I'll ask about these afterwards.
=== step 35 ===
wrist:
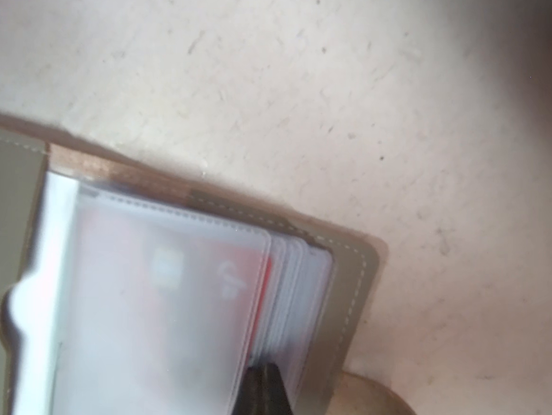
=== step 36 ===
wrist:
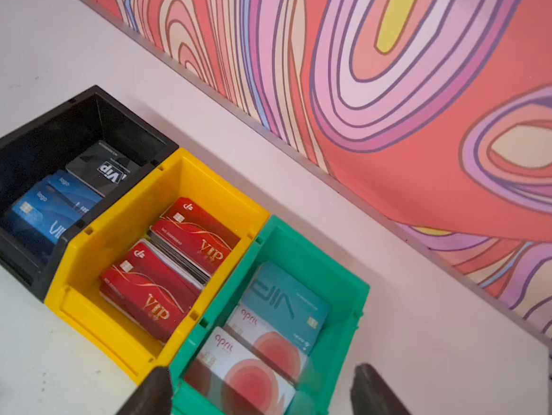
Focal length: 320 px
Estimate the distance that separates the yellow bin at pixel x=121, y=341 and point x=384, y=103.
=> About 38.7 cm.
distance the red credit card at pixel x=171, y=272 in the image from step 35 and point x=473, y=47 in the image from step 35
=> About 9.7 cm.
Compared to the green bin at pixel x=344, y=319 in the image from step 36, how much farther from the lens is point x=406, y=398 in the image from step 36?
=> About 4.9 cm.
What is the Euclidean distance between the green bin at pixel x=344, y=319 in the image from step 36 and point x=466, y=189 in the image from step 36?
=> About 24.9 cm.
